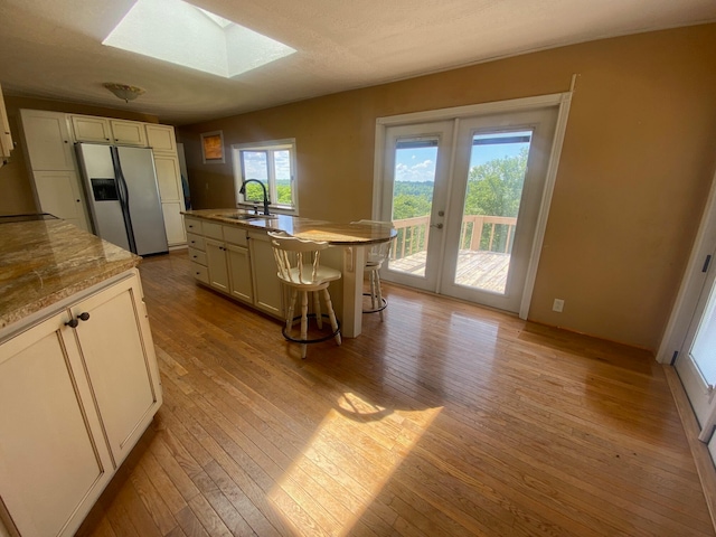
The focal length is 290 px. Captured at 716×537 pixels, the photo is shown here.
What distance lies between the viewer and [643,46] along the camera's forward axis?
1998 millimetres

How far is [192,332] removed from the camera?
2.49 metres

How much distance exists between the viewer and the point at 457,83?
2754 mm

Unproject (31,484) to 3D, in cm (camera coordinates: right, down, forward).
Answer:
(-97, 64, 86)

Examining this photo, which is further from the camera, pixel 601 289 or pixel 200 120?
pixel 200 120

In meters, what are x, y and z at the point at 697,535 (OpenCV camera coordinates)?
(1.31, 1.03, 1.12)

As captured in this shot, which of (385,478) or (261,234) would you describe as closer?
(385,478)

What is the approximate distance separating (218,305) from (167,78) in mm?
2513

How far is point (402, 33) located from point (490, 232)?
6.17 feet

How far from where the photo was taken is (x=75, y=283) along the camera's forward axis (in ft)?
3.27

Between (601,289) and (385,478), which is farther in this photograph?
(601,289)

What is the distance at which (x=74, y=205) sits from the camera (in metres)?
4.13

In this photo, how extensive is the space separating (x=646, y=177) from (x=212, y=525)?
3307 millimetres

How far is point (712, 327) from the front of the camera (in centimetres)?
180

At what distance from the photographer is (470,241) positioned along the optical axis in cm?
307

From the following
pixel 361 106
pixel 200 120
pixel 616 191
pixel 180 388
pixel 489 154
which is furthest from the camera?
pixel 200 120

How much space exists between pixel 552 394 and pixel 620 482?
563mm

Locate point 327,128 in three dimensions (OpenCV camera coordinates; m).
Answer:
(-0.40, -1.82, 3.77)

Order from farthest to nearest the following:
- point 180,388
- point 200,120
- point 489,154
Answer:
point 200,120 → point 489,154 → point 180,388

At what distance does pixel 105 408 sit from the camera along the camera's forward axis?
117 cm

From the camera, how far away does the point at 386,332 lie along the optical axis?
2.53 m

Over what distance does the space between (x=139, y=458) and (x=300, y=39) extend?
2.88 meters

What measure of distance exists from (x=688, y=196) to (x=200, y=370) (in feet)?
11.9
